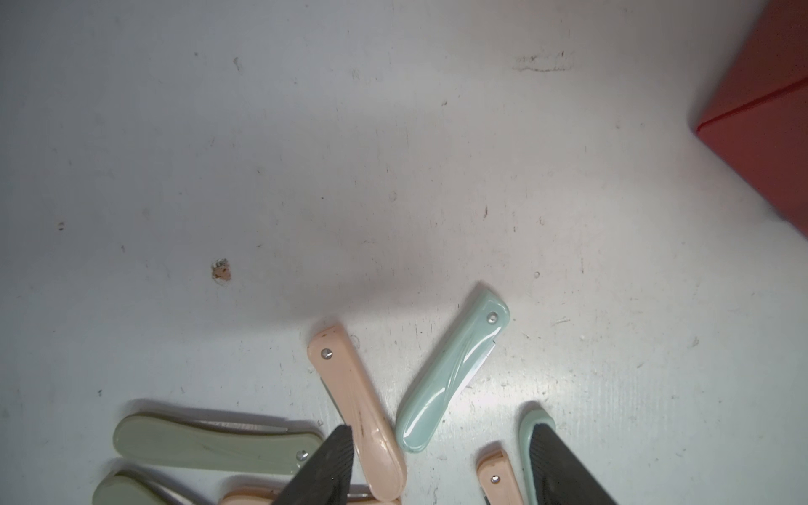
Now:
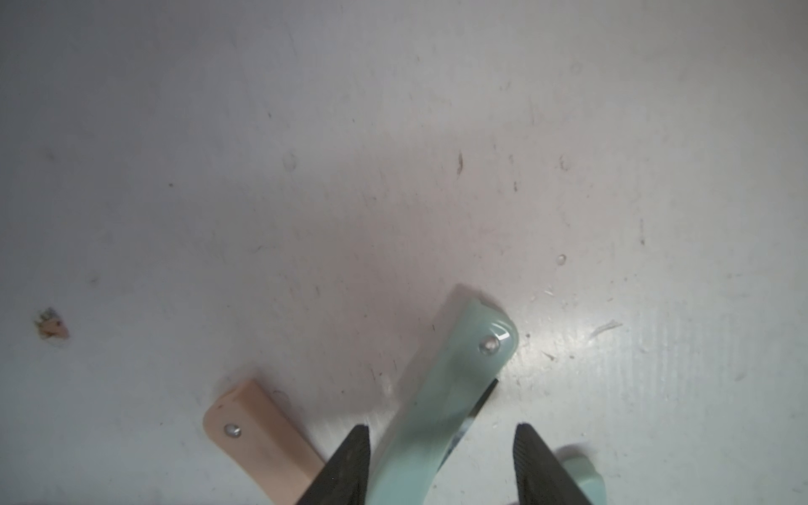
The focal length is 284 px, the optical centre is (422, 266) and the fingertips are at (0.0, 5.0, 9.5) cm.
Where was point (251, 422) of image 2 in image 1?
[342, 351]
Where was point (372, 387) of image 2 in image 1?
[414, 341]
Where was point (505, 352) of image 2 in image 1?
[501, 323]
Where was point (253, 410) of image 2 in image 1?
[342, 342]
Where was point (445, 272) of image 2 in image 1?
[470, 272]
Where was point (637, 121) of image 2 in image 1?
[580, 205]
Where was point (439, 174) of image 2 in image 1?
[473, 216]
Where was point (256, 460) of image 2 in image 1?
[336, 377]
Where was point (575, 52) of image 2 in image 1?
[550, 166]
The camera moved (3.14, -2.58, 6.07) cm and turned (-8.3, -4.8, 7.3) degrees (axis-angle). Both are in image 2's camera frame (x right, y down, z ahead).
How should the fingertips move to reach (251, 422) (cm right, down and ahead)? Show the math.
In image 1: (342, 351)
Lens distortion: small
Corrected for the turn = (342, 351) rotated by (8.3, 4.8, -7.3) degrees = (378, 314)
Disparity in x = 378 - 251 = 127 px
Pixels from centre = 378 - 422 = -44 px
Depth = (focal length * move right - pixels from centre * move ahead) / disparity = (284 * 3.14 - (-44) * 6.07) / 127 = (891.76 - (-267.08)) / 127 = 1158.84 / 127 = 9.1 cm
Right of the camera ~ -5.6 cm
Down from the camera ~ 4.7 cm
From the fingertips = (right, down, depth) - fingertips = (-5.6, 4.7, 9.1) - (0.0, 5.0, 9.5) = (-5.6, -0.3, -0.4) cm
If I closed now, would that point be between the fingertips? no
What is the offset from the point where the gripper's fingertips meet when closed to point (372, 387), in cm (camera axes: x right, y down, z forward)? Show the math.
In image 1: (414, 341)
Lens distortion: small
Corrected for the turn = (414, 341) rotated by (8.3, 4.8, -7.3) degrees = (444, 297)
Disparity in y = 297 - 387 = -90 px
Pixels from centre = 297 - 266 = 31 px
Depth = (focal length * move down - pixels from centre * move ahead) / disparity = (284 * (-2.58) - 31 * 6.07) / (-90) = (-732.72 - 188.17) / (-90) = -920.89 / (-90) = 10.2 cm
Right of the camera ~ -1.8 cm
Down from the camera ~ 4.1 cm
From the fingertips = (right, down, depth) - fingertips = (-1.8, 4.1, 10.2) - (0.0, 5.0, 9.5) = (-1.8, -0.9, 0.7) cm
If I closed now, would that point be between the fingertips? maybe
